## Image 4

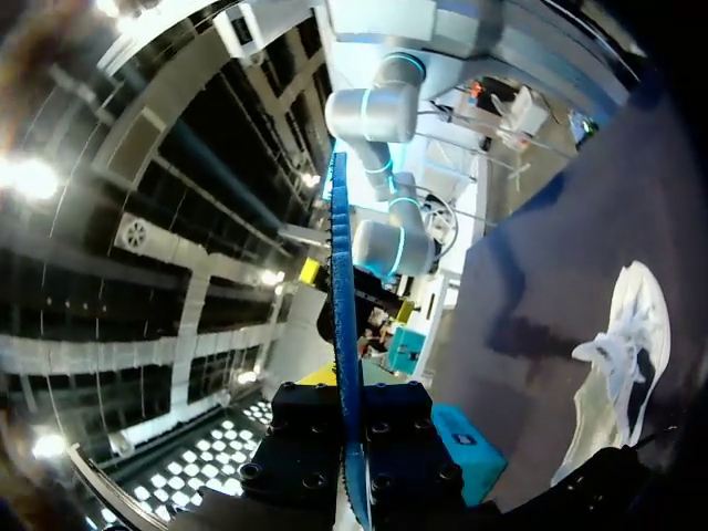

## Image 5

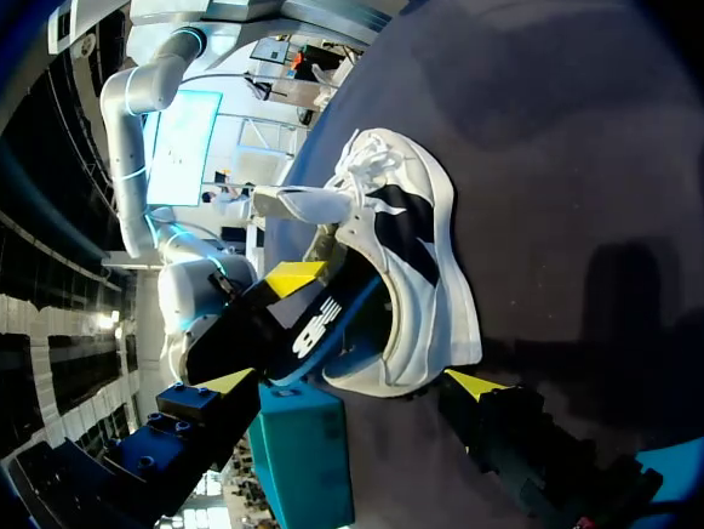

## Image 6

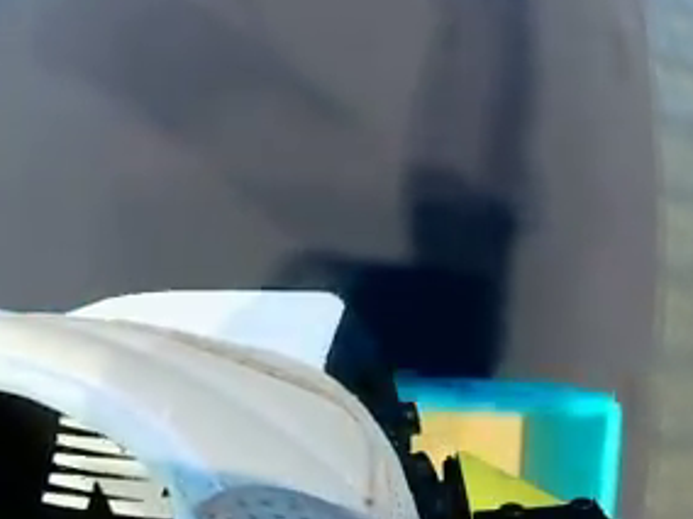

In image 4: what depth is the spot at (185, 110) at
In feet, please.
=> 8.3
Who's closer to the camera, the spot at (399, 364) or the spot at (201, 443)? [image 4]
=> spot at (399, 364)
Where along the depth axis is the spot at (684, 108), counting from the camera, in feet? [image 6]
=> 1.4
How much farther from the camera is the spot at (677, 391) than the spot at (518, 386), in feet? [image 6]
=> 0.3
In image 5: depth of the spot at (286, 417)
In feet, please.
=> 1.1
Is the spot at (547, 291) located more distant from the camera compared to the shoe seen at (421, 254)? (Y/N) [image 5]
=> N
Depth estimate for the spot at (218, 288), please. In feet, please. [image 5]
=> 0.7
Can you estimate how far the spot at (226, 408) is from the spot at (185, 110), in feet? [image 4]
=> 28.3
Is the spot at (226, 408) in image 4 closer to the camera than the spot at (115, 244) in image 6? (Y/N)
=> N
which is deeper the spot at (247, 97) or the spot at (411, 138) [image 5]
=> spot at (247, 97)
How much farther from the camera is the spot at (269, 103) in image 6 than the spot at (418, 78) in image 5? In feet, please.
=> 0.5
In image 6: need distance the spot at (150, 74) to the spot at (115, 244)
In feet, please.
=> 0.5
